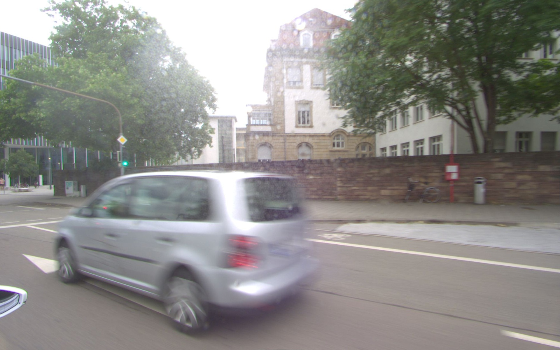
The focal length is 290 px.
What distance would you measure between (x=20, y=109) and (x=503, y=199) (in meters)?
30.0

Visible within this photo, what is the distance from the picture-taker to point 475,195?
12.7 m

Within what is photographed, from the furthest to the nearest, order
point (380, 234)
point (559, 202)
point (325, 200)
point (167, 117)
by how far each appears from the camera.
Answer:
point (167, 117)
point (559, 202)
point (380, 234)
point (325, 200)

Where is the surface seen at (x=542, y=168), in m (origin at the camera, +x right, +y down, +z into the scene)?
(11.42, -0.49, 12.46)

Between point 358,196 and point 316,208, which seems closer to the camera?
point 316,208

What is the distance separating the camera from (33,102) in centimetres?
1856

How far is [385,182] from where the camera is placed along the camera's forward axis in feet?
48.7

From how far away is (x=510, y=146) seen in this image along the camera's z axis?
2065 centimetres

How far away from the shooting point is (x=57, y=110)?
17.6 m

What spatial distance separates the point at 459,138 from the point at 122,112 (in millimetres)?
23108

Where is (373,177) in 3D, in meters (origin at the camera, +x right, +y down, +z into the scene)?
(4.89, -0.15, 15.03)

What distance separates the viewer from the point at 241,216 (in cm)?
320

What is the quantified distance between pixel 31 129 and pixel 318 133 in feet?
87.7

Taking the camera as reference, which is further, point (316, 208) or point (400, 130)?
point (400, 130)

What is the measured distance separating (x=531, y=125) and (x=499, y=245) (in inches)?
774

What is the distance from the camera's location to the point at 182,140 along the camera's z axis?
27581 millimetres

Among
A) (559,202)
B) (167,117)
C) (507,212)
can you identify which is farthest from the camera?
(167,117)

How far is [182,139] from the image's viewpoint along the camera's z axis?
90.4 ft

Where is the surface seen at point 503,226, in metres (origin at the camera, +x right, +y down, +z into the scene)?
(6.99, 1.38, 8.96)

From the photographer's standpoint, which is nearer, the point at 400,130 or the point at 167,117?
the point at 167,117

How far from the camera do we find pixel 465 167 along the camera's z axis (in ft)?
44.1

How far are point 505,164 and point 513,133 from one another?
416 inches

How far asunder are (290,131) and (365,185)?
1907 cm
